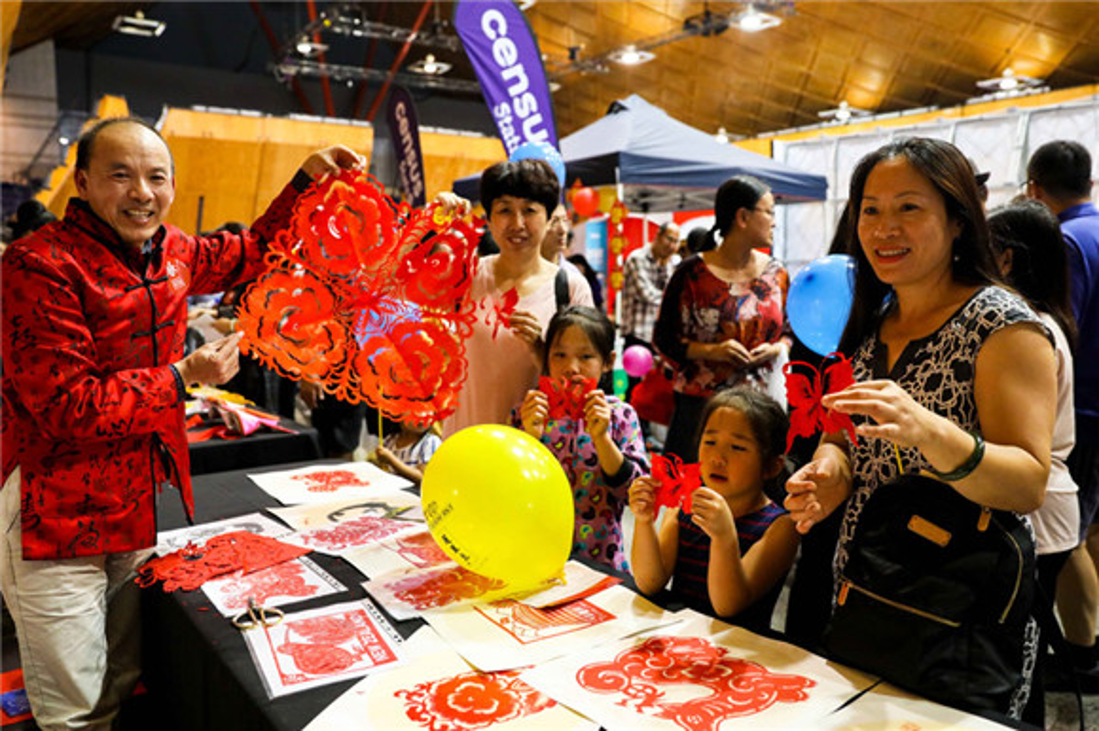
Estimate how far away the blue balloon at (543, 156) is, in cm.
243.8
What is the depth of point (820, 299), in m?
2.10
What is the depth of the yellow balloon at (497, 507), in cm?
128.5
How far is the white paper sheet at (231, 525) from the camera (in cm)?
171.4
